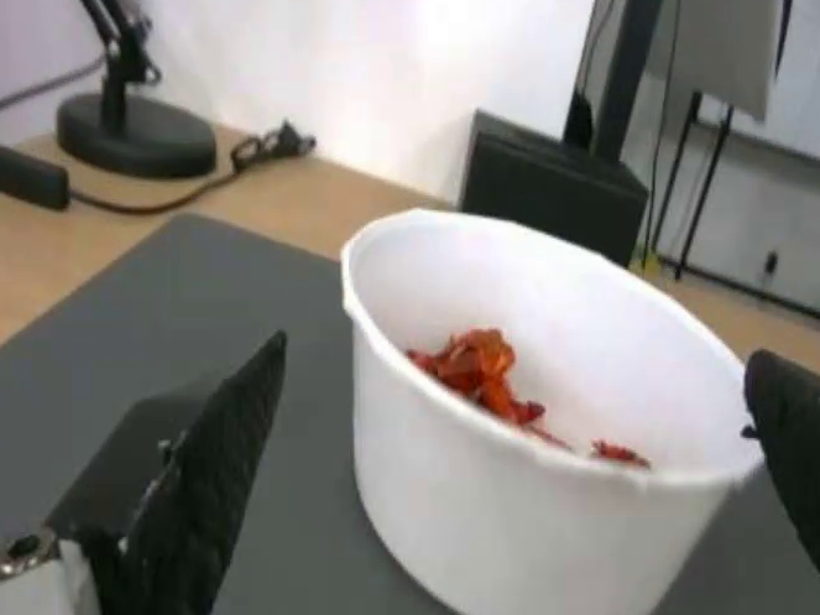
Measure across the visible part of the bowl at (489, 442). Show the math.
True size: about 22.0 cm
Opposite edges: (400, 565), (617, 266)
Size in the image = sqrt((617 - 400)^2 + (565 - 266)^2) = 369 px
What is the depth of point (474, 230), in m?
0.41
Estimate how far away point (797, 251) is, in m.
2.96
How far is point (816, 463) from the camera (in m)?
0.10
